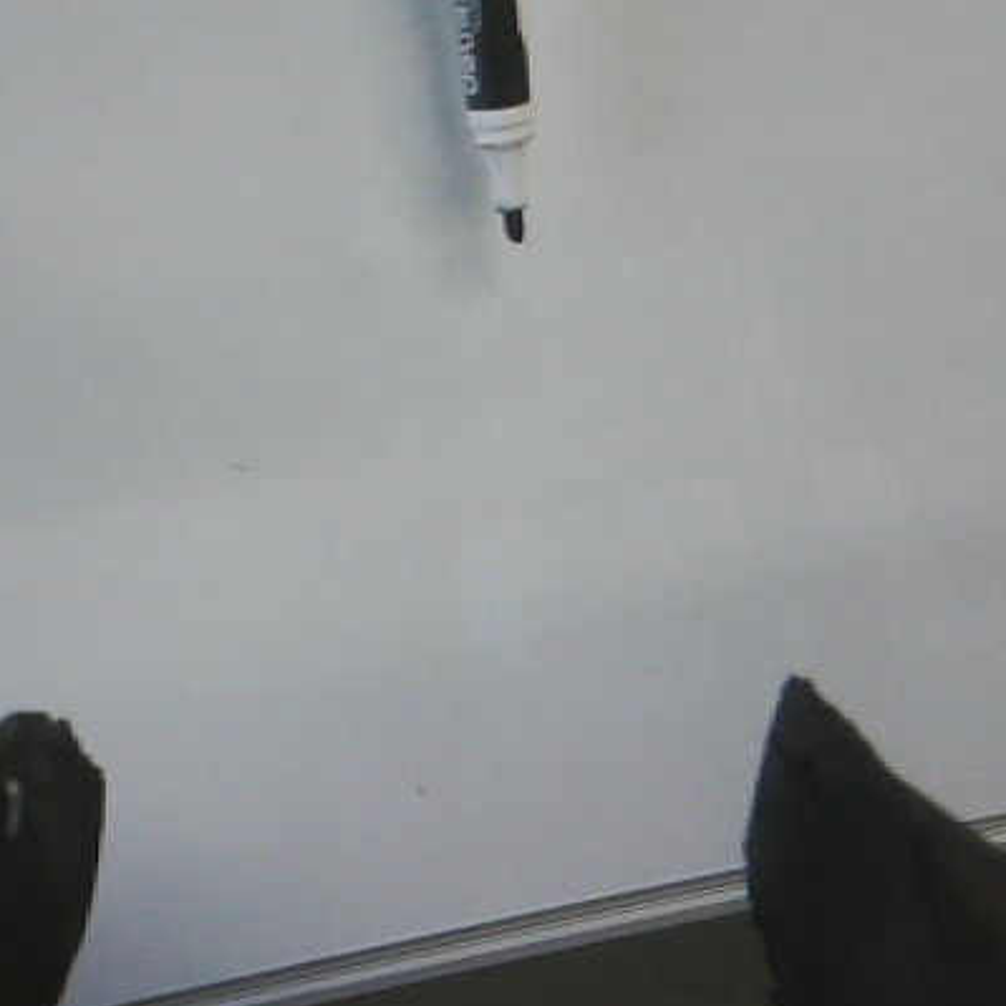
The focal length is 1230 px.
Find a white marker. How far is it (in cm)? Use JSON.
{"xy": [485, 119], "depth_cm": 25.8}
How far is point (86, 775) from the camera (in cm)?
11.4
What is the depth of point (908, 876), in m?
0.09
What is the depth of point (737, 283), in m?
0.31
